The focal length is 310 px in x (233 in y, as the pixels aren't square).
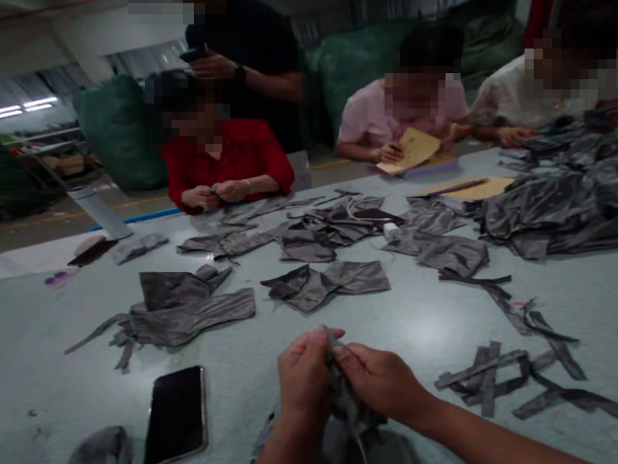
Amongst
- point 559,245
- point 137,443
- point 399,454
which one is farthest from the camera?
point 559,245

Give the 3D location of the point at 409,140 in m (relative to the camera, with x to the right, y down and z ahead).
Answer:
(0.353, -0.412, 1.142)

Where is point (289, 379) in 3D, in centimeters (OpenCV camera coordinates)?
(-1.9, 18.6, 27.2)

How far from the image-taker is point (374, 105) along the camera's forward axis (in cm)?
125.9

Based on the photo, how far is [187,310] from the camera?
0.644 meters

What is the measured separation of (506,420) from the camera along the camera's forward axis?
30.0cm

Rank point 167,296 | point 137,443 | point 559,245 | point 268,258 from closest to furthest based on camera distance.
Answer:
point 137,443, point 559,245, point 167,296, point 268,258

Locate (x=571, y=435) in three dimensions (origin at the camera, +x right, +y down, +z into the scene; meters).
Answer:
(0.282, 0.287, 0.270)

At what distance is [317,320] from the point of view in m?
0.542

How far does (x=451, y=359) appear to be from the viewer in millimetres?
396

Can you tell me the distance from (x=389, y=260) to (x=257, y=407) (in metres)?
0.439

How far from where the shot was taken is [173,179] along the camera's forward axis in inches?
50.16

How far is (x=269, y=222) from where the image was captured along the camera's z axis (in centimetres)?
101.1

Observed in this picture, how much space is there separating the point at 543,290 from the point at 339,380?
0.421 m

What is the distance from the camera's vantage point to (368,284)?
0.601m

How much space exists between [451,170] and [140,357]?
1159 millimetres

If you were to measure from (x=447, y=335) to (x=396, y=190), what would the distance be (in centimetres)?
73.5

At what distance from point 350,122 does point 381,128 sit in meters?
0.125

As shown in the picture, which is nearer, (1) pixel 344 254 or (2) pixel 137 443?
(2) pixel 137 443

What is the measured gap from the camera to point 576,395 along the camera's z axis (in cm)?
30.6

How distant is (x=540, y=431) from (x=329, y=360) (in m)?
0.263

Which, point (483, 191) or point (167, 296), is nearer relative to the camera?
point (167, 296)

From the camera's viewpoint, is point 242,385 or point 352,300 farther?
point 352,300
